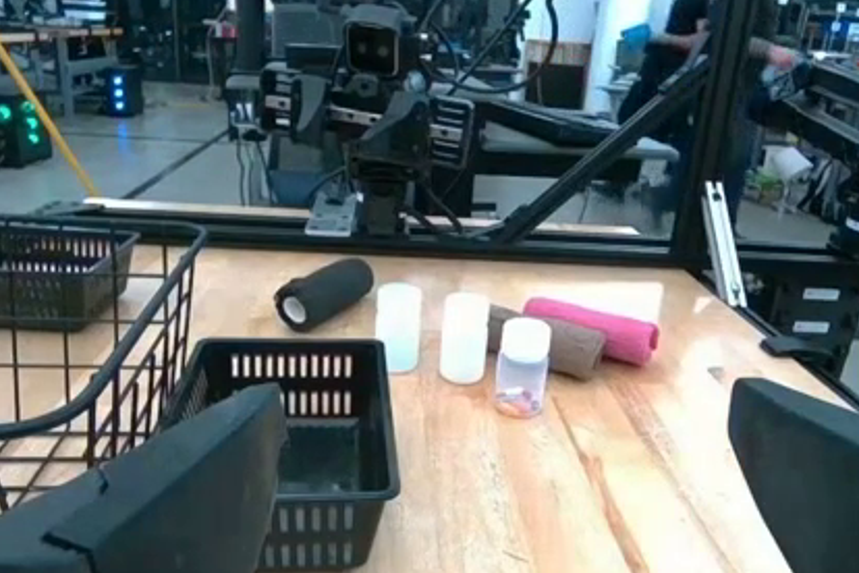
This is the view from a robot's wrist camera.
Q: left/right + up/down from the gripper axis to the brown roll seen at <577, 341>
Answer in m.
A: right by 0.087, down by 0.158
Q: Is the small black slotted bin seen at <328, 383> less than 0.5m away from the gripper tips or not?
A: yes
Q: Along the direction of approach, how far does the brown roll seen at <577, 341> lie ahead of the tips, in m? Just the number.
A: 0.368
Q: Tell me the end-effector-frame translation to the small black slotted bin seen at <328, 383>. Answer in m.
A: left by 0.086, down by 0.147, forward by 0.280
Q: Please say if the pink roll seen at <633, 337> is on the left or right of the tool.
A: right
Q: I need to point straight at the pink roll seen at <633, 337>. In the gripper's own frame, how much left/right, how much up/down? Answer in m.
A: right by 0.135, down by 0.163
